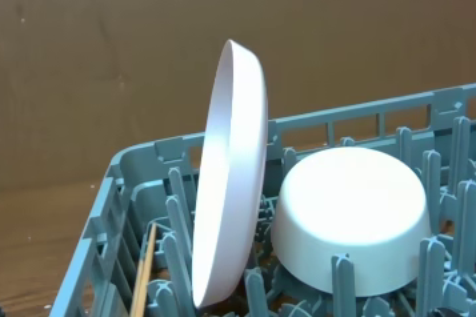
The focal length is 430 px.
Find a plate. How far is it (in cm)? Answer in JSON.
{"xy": [231, 167], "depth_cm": 21.8}
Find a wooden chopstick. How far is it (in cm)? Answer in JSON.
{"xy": [140, 313], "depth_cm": 32.7}
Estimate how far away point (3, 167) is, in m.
0.658
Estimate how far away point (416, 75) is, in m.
0.587
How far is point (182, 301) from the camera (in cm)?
31.4
